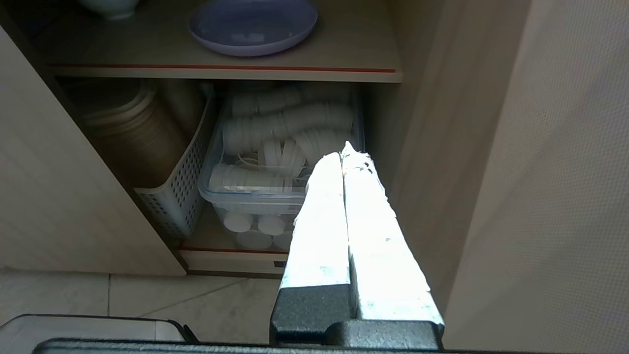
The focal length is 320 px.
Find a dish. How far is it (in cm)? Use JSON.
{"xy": [253, 24], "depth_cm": 52.2}
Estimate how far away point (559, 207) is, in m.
0.15
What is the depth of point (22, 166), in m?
0.43
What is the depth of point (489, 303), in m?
0.21
